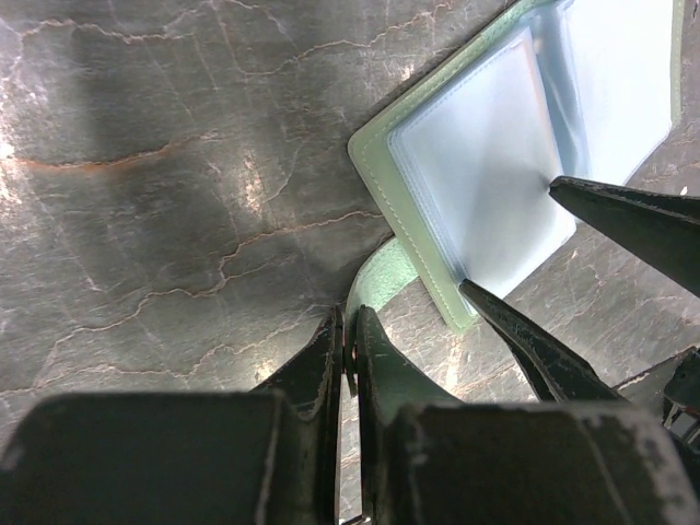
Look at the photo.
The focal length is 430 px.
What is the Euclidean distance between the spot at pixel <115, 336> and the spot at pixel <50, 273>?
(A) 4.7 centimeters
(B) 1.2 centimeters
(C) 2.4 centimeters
C
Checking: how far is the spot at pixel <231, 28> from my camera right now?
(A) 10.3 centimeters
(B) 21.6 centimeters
A
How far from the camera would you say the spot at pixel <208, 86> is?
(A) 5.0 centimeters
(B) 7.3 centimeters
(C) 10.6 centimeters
C
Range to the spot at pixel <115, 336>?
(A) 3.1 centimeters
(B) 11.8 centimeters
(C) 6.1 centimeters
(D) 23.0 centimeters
B
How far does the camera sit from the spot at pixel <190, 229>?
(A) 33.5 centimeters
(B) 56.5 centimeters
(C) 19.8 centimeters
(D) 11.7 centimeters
D
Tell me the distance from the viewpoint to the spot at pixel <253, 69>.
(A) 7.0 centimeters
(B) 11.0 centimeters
B
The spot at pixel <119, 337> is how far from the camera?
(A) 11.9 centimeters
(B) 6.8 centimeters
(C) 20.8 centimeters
A
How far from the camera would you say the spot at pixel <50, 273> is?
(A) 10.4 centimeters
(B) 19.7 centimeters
A
